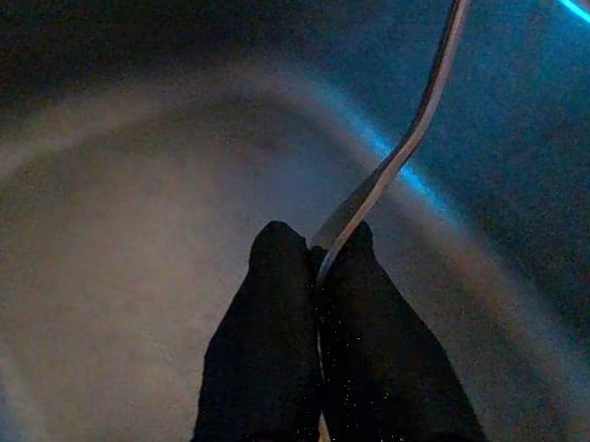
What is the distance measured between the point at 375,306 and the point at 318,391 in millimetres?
16

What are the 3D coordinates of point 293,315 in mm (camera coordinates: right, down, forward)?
(0, 15, 67)

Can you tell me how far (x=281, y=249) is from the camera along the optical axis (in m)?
0.080

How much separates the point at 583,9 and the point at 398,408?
29.5 cm

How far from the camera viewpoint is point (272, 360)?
60 millimetres

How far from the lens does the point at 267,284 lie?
0.238ft

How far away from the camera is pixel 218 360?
64mm

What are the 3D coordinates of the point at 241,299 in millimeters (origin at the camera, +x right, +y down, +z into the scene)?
(-9, 13, 73)

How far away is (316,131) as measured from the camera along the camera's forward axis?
36.3 cm

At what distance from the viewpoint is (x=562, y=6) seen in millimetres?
257

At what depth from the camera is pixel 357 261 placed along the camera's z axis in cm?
7.8

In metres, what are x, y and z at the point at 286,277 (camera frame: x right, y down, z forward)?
(-0.001, 0.010, 0.074)

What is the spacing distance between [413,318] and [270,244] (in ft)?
0.097

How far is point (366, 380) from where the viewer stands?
62mm

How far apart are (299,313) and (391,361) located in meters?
0.016

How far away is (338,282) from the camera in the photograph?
2.97 inches
